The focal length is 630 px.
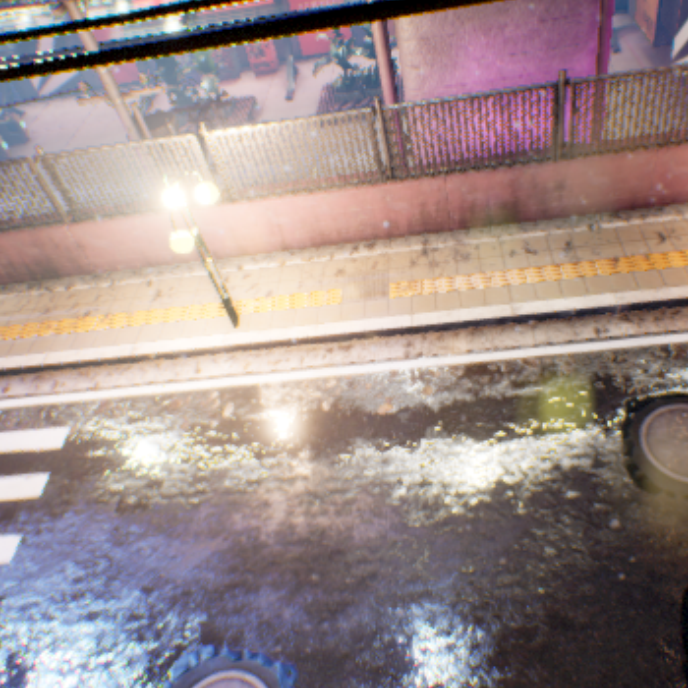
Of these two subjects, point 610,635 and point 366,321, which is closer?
point 610,635

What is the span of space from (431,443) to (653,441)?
2528 millimetres

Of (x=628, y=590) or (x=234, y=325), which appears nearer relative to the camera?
(x=628, y=590)

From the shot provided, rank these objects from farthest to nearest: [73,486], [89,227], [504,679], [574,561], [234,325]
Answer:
[89,227]
[234,325]
[73,486]
[574,561]
[504,679]

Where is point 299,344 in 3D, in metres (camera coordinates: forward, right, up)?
(9.07, -0.59, 0.00)

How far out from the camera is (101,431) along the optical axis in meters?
8.84

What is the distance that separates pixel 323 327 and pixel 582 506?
4200 mm

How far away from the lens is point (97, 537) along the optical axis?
771 centimetres

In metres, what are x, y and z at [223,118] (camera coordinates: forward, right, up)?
(14.71, -2.75, 5.26)

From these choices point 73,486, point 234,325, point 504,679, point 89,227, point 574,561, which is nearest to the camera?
point 504,679

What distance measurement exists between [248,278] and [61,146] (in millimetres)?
23808

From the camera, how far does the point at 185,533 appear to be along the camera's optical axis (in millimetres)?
7469

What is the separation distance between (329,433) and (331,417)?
0.24 meters

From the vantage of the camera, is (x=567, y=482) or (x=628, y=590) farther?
(x=567, y=482)

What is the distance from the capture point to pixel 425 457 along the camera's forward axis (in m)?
7.43

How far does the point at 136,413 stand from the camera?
8.92m

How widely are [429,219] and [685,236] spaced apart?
376cm

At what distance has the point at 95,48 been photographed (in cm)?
1026

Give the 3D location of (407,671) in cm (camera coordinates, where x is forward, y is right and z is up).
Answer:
(594, 62, -302)

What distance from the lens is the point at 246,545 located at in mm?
7192

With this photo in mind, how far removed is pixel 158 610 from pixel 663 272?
295 inches

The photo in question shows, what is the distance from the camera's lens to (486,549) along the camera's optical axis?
6.52m

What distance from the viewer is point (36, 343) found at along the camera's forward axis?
10106 mm
